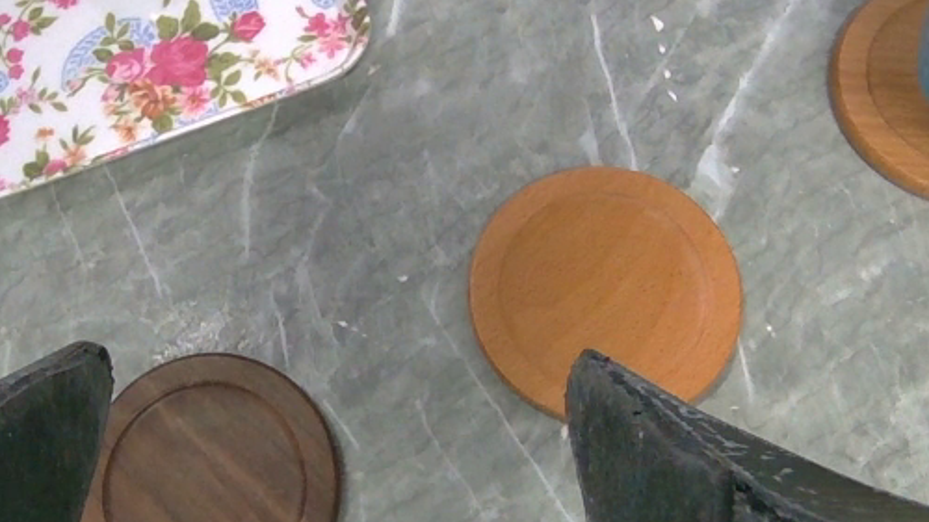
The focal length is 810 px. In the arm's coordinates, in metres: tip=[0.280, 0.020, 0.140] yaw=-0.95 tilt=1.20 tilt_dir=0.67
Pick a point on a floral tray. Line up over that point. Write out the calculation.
Floral tray: pixel (52, 28)
Going straight down, the gripper lands at: (399, 433)
Gap right in the image: about -0.141 m
Gap up in the image: about 0.162 m
Image right, in the arm's axes = (cos(yaw), sin(yaw)) = (cos(-0.95), sin(-0.95)) = (0.582, -0.813)
Image up, in the arm's axes = (-sin(yaw), cos(yaw)) = (0.813, 0.582)
Move = gap right * image right + gap up * image up = -0.141 * (0.582, -0.813) + 0.162 * (0.813, 0.582) = (0.050, 0.209) m
Goal = tip + move = (0.280, 0.020) + (0.050, 0.209) = (0.330, 0.229) m
Length of the move = sqrt(0.050^2 + 0.209^2) = 0.215 m
Lined up before moving (within 0.02 m)? 0.215 >= 0.02, so no
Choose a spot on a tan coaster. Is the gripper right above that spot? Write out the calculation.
Tan coaster: pixel (606, 274)
Going straight down, the gripper lands at: (399, 433)
Gap right in the image: about 0.072 m
Gap up in the image: about 0.052 m
Image right, in the arm's axes = (cos(yaw), sin(yaw)) = (cos(-0.95), sin(-0.95)) = (0.582, -0.813)
Image up, in the arm's axes = (-sin(yaw), cos(yaw)) = (0.813, 0.582)
Move = gap right * image right + gap up * image up = 0.072 * (0.582, -0.813) + 0.052 * (0.813, 0.582) = (0.084, -0.028) m
Goal = tip + move = (0.280, 0.020) + (0.084, -0.028) = (0.364, -0.008) m
Length of the move = sqrt(0.084^2 + (-0.028)^2) = 0.089 m
Lined up (within 0.02 m)? 0.089 >= 0.02, so no
